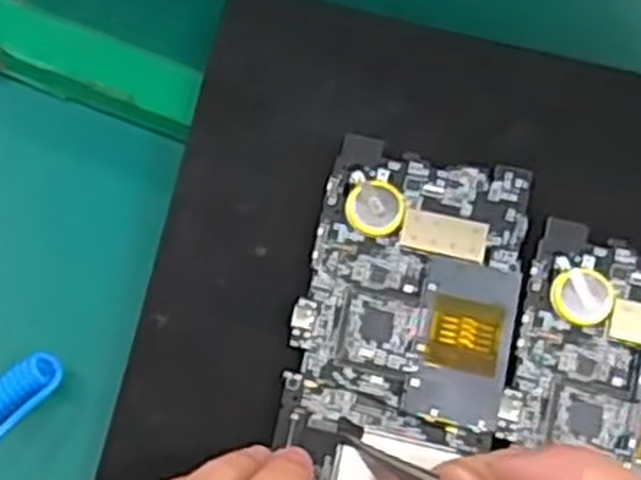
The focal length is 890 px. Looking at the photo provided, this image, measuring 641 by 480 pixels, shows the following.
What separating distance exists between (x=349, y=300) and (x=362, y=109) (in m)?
0.074

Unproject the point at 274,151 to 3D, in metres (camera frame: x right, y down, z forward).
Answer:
(-0.018, -0.034, 0.337)

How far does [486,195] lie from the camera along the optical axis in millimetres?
340

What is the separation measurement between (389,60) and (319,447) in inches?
5.88

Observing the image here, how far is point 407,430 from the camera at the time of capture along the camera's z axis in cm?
31.9

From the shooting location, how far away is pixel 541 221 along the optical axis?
340mm

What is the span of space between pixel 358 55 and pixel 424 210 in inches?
2.61

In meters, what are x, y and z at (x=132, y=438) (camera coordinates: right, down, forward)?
(-0.067, 0.071, 0.308)

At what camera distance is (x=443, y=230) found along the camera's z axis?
331 mm

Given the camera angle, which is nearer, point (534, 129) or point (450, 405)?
point (450, 405)

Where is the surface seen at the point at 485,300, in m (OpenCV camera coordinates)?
(0.057, 0.021, 0.328)

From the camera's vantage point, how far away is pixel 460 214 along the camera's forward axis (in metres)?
0.337

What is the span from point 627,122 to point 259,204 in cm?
14.2

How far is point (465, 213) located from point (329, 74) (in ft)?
0.239

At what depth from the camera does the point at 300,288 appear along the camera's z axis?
1.065 ft

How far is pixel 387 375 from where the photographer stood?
12.65 inches

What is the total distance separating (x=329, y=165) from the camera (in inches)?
13.27

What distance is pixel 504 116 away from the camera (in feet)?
1.154

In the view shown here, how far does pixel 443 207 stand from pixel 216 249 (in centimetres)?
8.4
